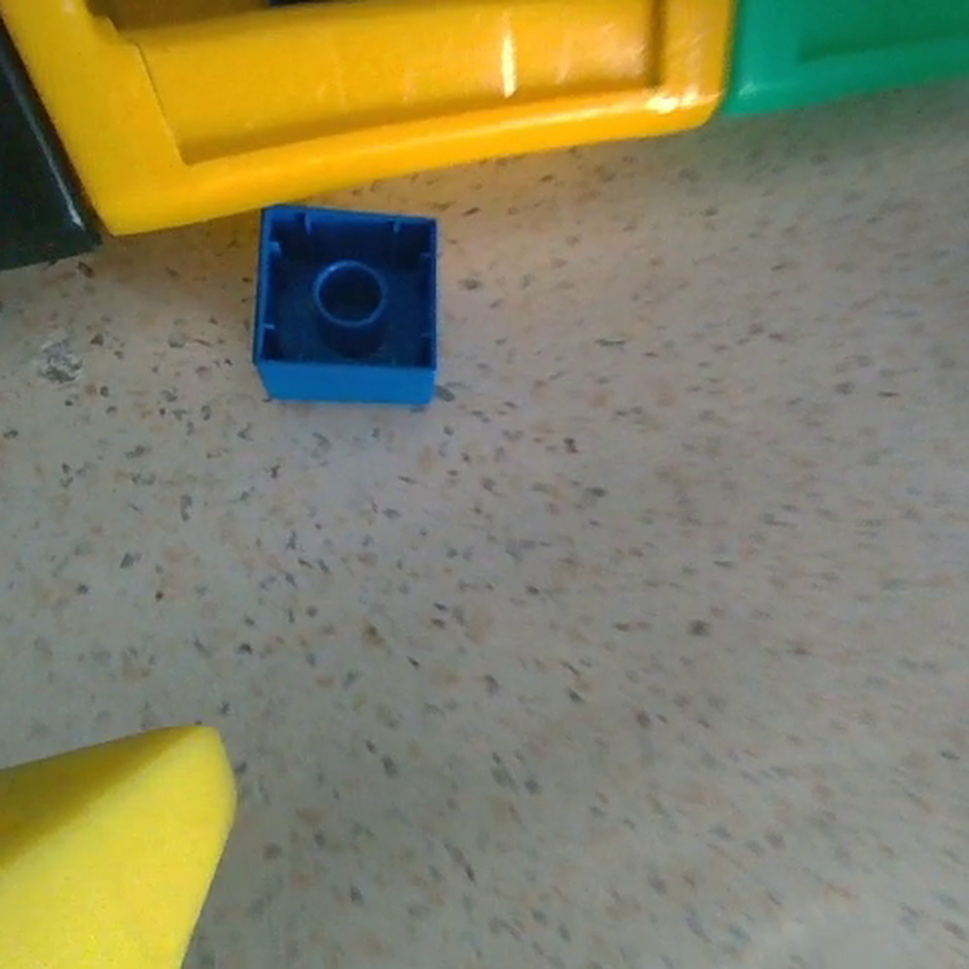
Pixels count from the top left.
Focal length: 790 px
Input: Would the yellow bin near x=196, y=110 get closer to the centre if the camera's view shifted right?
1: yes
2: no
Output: 2
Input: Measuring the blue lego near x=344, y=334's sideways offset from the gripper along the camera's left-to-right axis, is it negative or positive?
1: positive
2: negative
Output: 2
